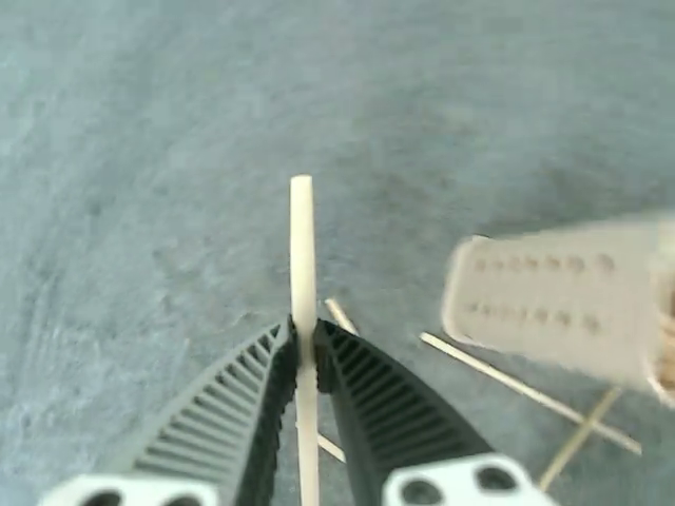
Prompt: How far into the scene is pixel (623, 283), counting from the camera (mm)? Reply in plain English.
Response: Approximately 185 mm.

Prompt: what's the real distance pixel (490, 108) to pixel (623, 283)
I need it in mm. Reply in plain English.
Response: Best guess: 184 mm.

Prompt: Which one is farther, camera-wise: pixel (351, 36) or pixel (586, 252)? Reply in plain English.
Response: Farther: pixel (351, 36)

